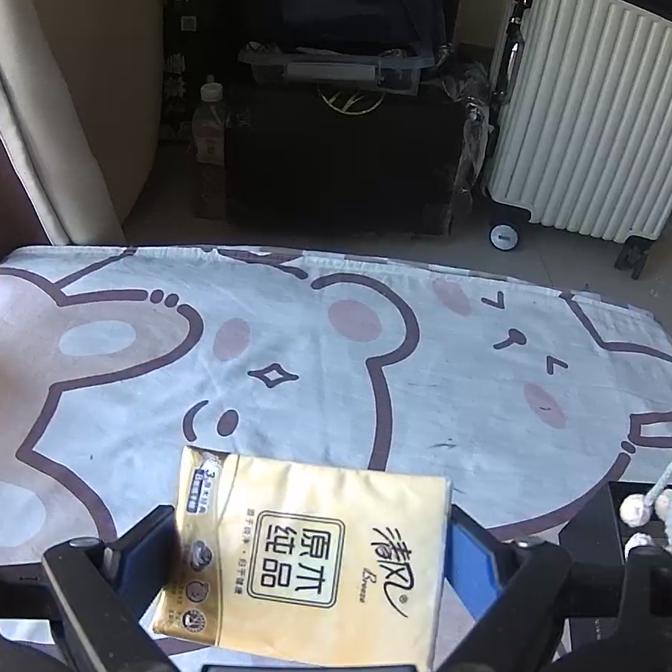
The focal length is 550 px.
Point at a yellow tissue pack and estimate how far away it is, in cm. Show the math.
Location: (307, 563)
Opposite edges: (178, 546), (442, 579)
Span in pixels = √((442 - 178)² + (579 - 546)²) = 266 px
True span ≈ 6.4 cm
Depth = focal length × true span / span in pixels = 550 × 6.4 / 266 = 13.2 cm
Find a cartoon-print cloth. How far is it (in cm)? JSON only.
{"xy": [58, 408], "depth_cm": 38.4}
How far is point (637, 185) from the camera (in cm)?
75.3
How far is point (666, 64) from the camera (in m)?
0.58
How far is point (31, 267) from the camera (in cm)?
48.7
